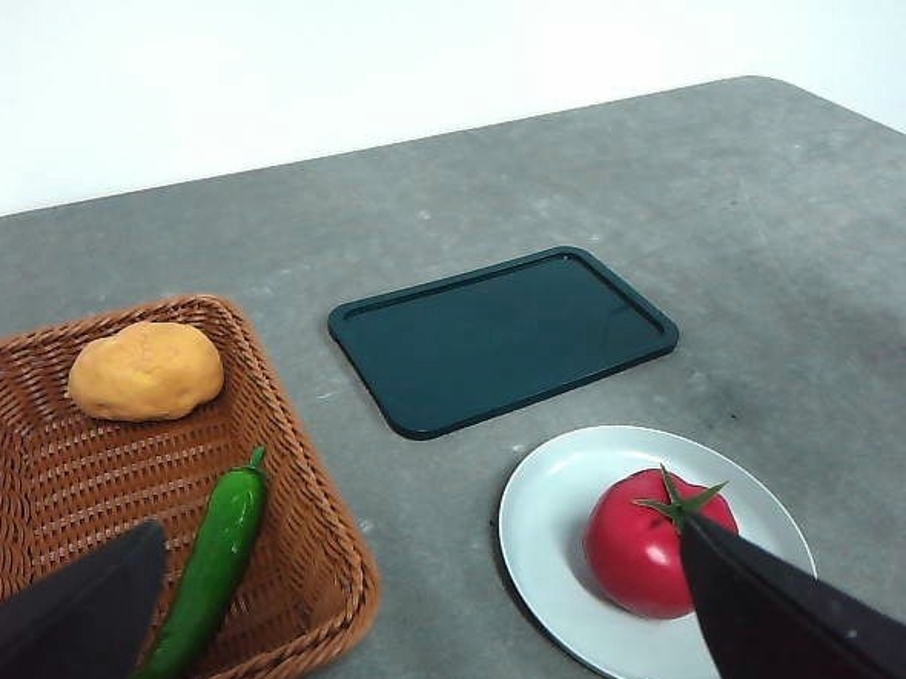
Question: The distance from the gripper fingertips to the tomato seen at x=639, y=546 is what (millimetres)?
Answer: Roughly 276 mm

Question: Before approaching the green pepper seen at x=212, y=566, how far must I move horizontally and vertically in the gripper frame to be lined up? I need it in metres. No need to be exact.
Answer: 0.11 m to the left / 0.16 m down

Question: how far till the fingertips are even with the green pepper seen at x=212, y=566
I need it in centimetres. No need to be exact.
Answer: Roughly 21 cm

